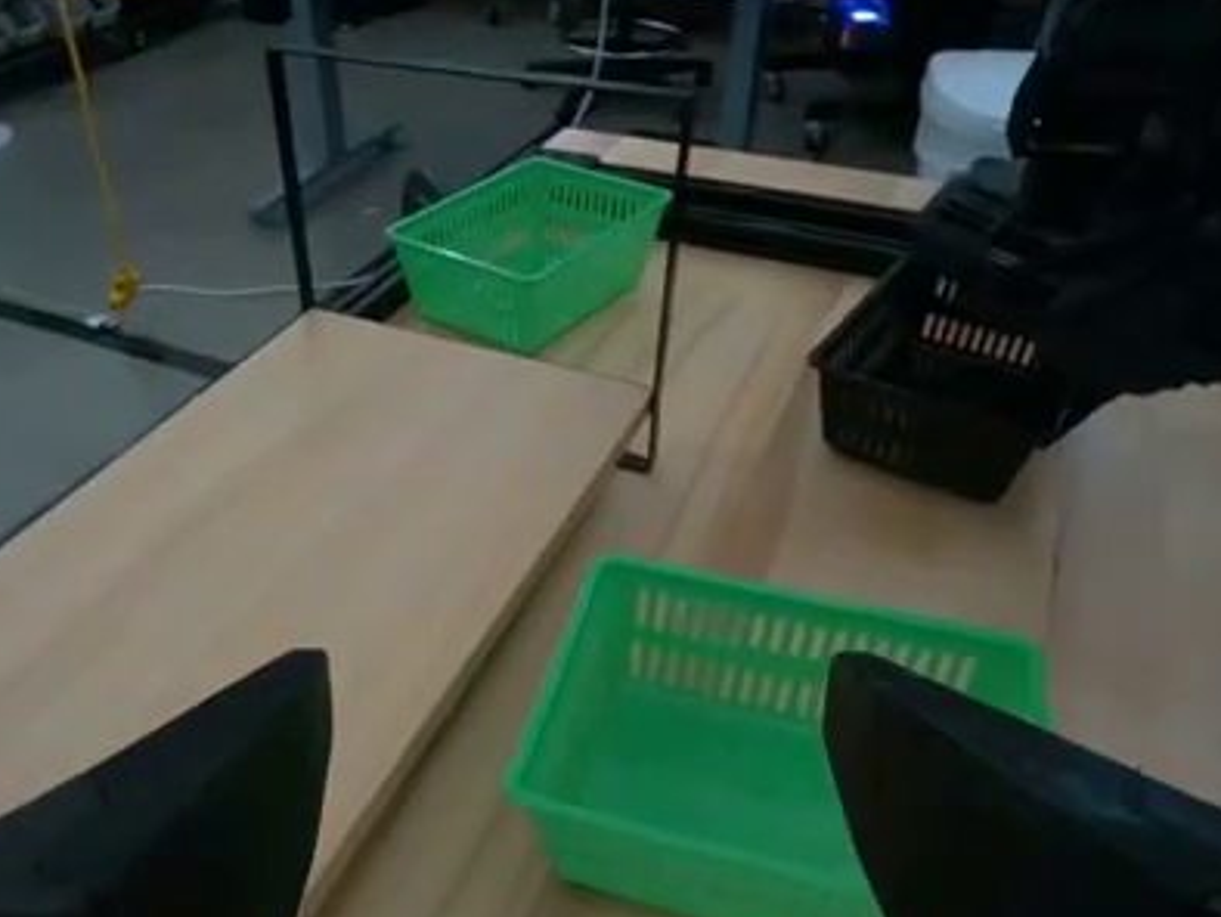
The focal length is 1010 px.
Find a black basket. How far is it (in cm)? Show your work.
Position in the image: (940, 394)
Endpoints: (840, 325), (1024, 463)
Apparent size = sqrt((1024 - 840)**2 + (463 - 325)**2) = 230 px
Real size ~ 10.7 cm
Depth = focal length * real size / apparent size = 1010 * 10.7 / 230 = 47.0 cm
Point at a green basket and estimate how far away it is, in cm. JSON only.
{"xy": [670, 782], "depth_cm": 35.6}
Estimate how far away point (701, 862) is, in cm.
28.1
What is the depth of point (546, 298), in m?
0.567
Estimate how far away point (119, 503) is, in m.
0.420
